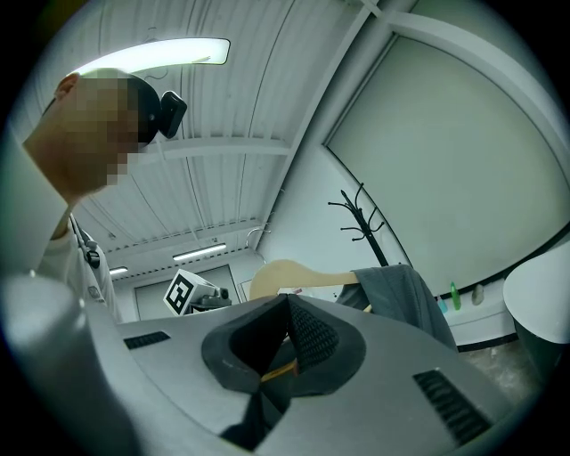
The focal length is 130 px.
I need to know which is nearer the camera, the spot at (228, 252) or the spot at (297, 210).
spot at (297, 210)
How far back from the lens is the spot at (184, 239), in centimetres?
241
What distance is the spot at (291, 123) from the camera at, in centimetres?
137
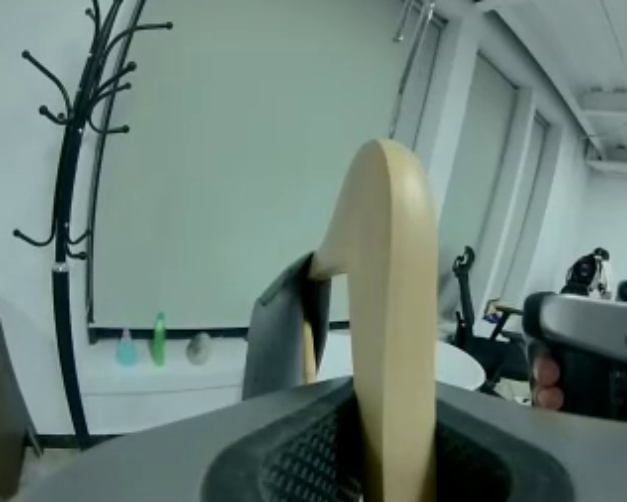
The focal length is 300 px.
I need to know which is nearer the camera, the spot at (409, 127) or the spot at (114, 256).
spot at (114, 256)
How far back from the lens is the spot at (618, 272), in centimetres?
247
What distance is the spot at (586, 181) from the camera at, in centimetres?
271
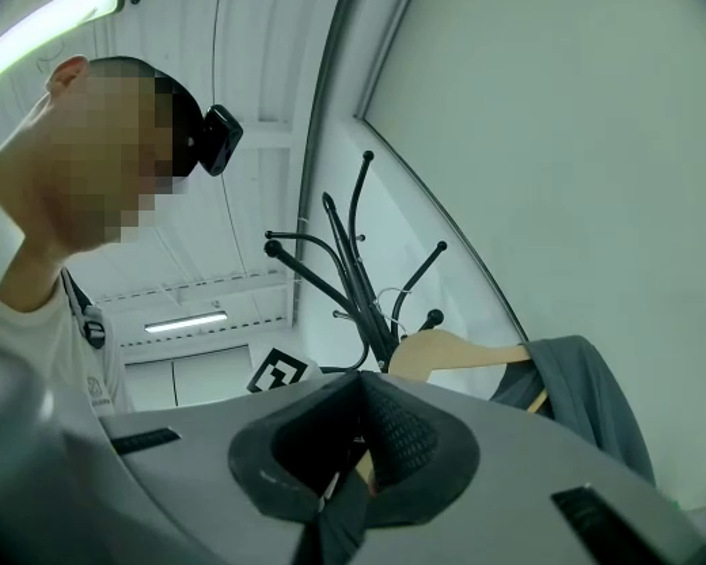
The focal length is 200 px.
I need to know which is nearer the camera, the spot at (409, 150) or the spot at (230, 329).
spot at (409, 150)
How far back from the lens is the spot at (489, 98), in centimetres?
39
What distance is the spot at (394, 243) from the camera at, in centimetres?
68
